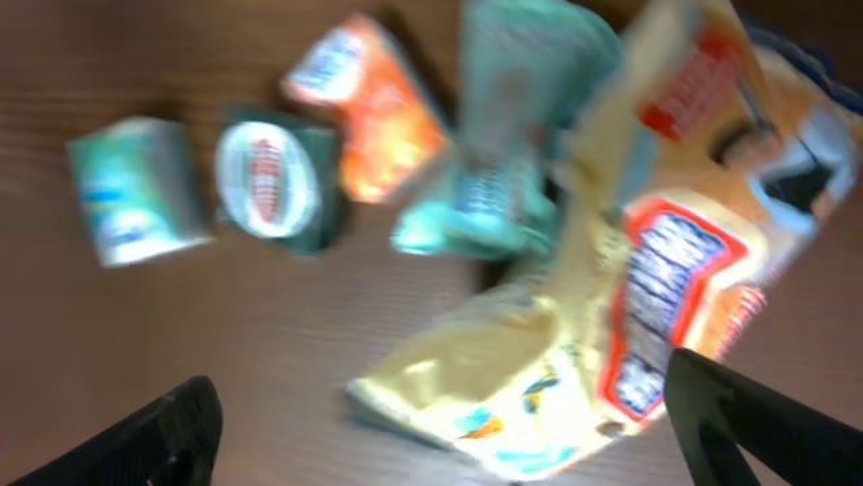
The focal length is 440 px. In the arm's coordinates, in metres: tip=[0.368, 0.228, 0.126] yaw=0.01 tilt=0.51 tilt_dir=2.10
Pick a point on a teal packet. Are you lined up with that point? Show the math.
Teal packet: pixel (139, 193)
Spot straight below the gripper: (466, 353)
Offset right in the image ≈ -0.188 m
Offset up in the image ≈ 0.061 m
Image right, in the arm's axes = (cos(yaw), sin(yaw)) = (cos(0.01), sin(0.01)) = (1.000, 0.010)
Image up, in the arm's axes = (-sin(yaw), cos(yaw)) = (-0.010, 1.000)
Move = offset right × image right + offset up × image up = -0.188 × (1.000, 0.010) + 0.061 × (-0.010, 1.000) = (-0.189, 0.059) m
Target = tip + move = (0.368, 0.228) + (-0.189, 0.059) = (0.179, 0.287) m
Distance to move = √((-0.189)² + 0.059²) = 0.198 m
Lined up (within 0.02 m)? 0.198 ≥ 0.02, so no
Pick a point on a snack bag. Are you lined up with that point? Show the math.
Snack bag: pixel (352, 76)
Spot straight below the gripper: (466, 353)
Offset right in the image ≈ -0.064 m
Offset up in the image ≈ 0.112 m
Image right, in the arm's axes = (cos(yaw), sin(yaw)) = (cos(0.01), sin(0.01)) = (1.000, 0.010)
Image up, in the arm's axes = (-sin(yaw), cos(yaw)) = (-0.010, 1.000)
Move = offset right × image right + offset up × image up = -0.064 × (1.000, 0.010) + 0.112 × (-0.010, 1.000) = (-0.065, 0.111) m
Target = tip + move = (0.368, 0.228) + (-0.065, 0.111) = (0.303, 0.339) m
Distance to move = √((-0.065)² + 0.111²) = 0.129 m
Lined up (within 0.02 m)? 0.129 ≥ 0.02, so no
